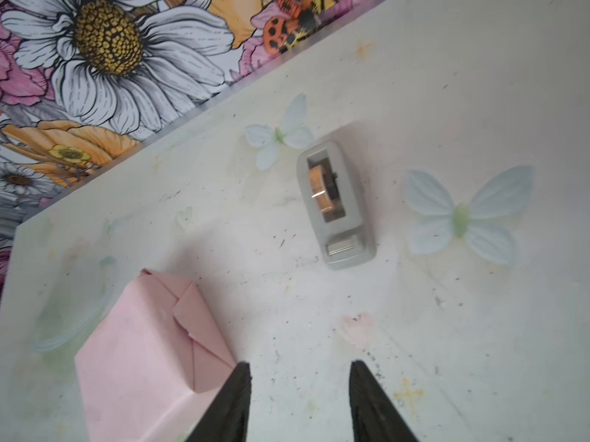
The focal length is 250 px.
1. How far back from the lens is the surface at [543, 325]? (in millimeters) A rough figure will do.
186 mm
2. Order the tape dispenser located at [335, 206] and the surface at [156, 138] by distance to the camera: which is closest?
The tape dispenser located at [335, 206]
3. Estimate the camera's range to the surface at [453, 374]. (in millimeters) A rough figure will do.
201 mm
4. How far is the surface at [489, 55] from me, looking through this camera? (in millimeters) A rough figure will do.
261 mm
5. How far from the camera would you say the surface at [409, 241] is? (in millimeters) A rough figure will do.
244 mm
6. What depth does the camera see the surface at [462, 413] at? (in millimeters) A rough figure will do.
192 mm
7. Please report the distance between the lens and the surface at [364, 124]. (in millimeters) A rough figure will do.
300 mm
